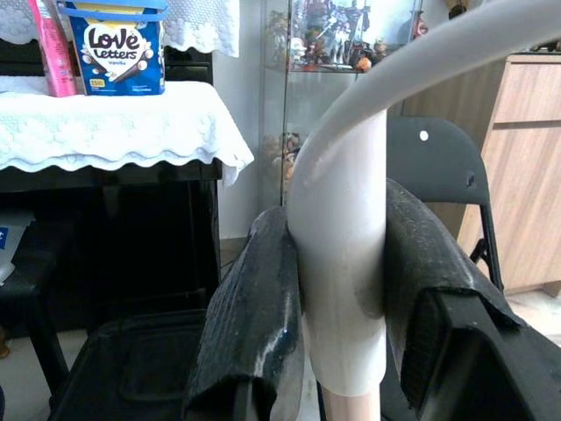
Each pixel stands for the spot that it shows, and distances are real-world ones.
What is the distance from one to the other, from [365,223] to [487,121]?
1021mm

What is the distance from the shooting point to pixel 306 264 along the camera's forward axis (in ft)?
0.25

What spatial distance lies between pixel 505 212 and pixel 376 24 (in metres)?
0.68

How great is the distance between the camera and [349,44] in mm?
1042

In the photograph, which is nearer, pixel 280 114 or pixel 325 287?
pixel 325 287

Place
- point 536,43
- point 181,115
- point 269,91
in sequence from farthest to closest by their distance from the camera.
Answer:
1. point 269,91
2. point 181,115
3. point 536,43

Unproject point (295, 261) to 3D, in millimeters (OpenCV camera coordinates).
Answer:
(3, 10, 69)

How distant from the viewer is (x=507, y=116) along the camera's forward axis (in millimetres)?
924

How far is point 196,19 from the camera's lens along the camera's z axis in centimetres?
76.3

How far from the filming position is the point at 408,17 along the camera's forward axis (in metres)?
1.04

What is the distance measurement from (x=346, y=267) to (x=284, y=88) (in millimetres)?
947

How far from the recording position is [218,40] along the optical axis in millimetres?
804

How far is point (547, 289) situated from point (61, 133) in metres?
1.57

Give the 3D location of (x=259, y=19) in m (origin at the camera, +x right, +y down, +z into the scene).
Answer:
(-0.070, -0.598, 1.127)

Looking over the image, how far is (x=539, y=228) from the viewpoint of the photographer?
1.14m

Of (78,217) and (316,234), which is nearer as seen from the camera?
(316,234)

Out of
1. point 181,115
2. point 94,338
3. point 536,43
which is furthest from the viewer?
point 94,338

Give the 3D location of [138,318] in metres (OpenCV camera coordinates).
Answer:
(-0.346, 0.271, 0.864)

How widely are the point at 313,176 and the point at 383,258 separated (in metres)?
0.03

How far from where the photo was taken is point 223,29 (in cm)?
79.9

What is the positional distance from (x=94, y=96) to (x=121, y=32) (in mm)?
118

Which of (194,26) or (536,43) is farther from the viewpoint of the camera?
(194,26)

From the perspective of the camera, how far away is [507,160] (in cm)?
98.9
